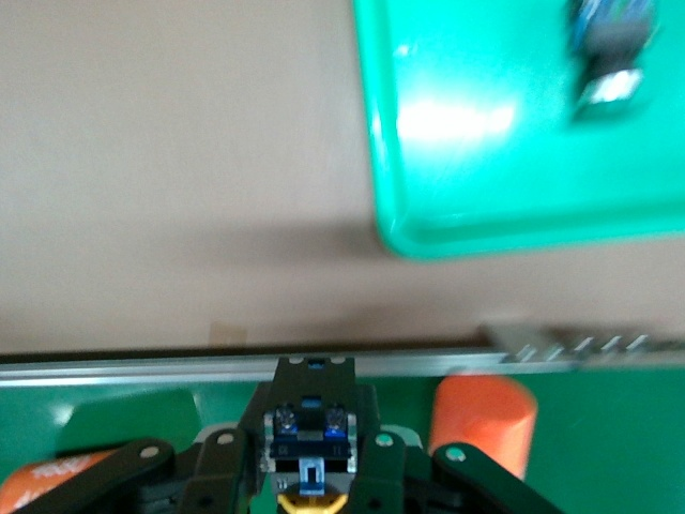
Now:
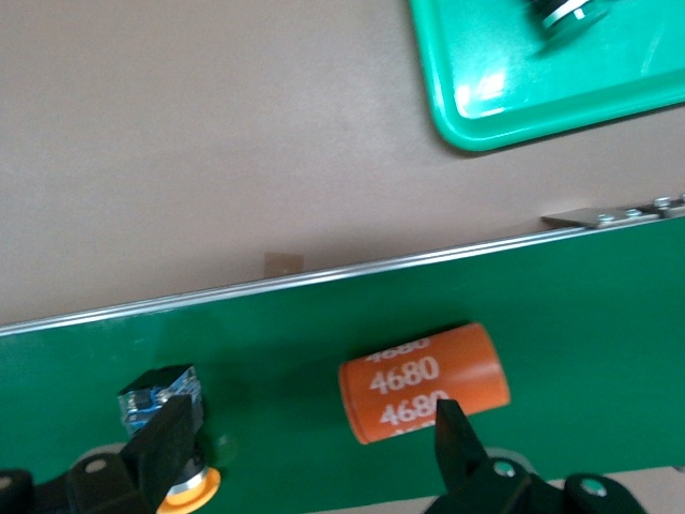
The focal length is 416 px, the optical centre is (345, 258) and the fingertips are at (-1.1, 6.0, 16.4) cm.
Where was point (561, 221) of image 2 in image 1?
[493, 337]
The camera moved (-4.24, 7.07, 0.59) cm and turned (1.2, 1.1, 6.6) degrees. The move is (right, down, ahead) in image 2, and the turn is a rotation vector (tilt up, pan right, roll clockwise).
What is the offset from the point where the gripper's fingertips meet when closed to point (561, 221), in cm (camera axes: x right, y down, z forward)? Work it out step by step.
Match in image 1: (493, 337)
Lens distortion: small
Without the rotation = (493, 337) rotated by (-1.2, -1.1, -6.6) degrees = (493, 328)
Shift in y = 328 − 221 = 107 px
Pixels from centre = 328 − 258 = 70 px
Depth = (focal length × move down − pixels from centre × move ahead) ÷ shift = (416 × 7.07 − 70 × 0.59) ÷ 107 = (2941.12 − 41.3) ÷ 107 = 2899.82 ÷ 107 = 27.1 cm
Right of the camera ≈ 14.2 cm
Down from the camera ≈ -2.5 cm
From the fingertips = (right, down, depth) − fingertips = (14.2, -2.5, 27.1) − (-1.1, 6.0, 16.4) = (15.3, -8.5, 10.7) cm
Between the fingers? no
